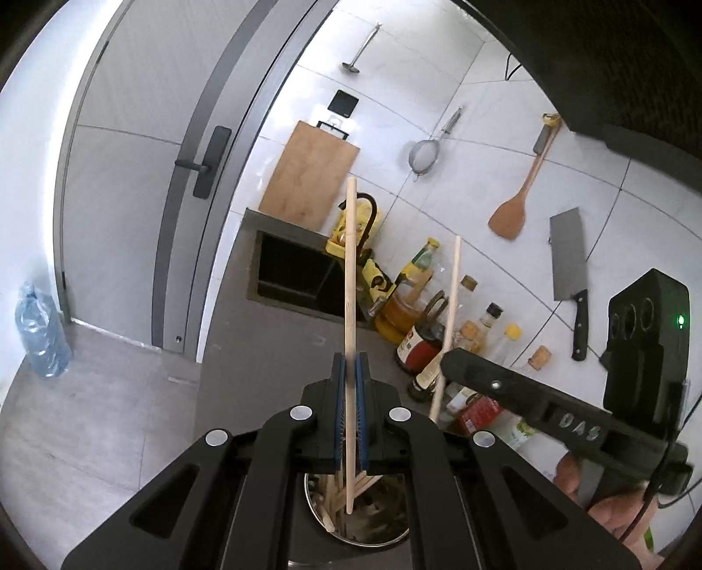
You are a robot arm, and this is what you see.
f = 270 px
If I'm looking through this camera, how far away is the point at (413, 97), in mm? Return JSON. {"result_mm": 834}
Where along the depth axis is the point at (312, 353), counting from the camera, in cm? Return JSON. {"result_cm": 52.8}
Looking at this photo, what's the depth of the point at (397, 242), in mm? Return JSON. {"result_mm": 983}
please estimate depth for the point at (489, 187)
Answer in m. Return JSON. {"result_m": 0.636}
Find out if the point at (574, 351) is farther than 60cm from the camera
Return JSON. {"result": false}
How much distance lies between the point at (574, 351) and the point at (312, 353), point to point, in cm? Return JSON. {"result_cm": 50.1}
